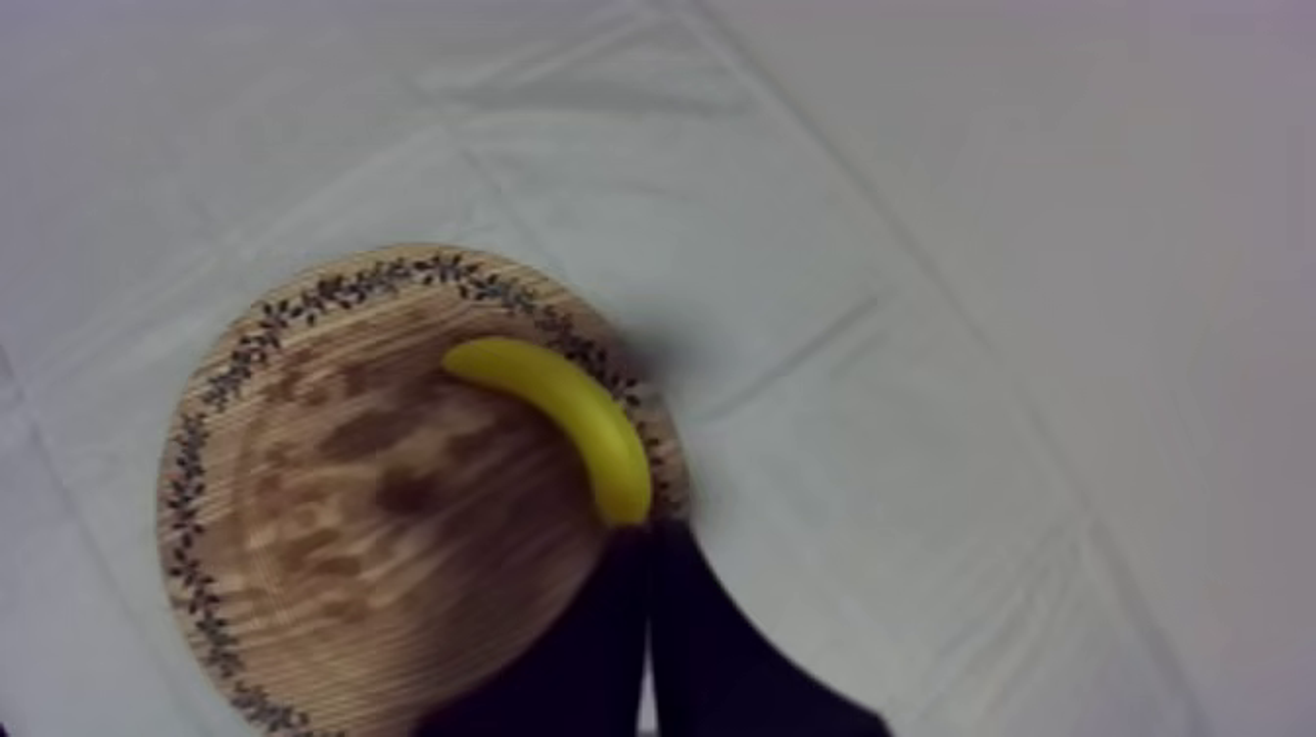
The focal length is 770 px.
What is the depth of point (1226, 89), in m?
0.339
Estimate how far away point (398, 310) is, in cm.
41.2
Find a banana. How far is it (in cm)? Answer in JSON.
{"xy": [504, 365], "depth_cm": 40.0}
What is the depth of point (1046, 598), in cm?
47.1
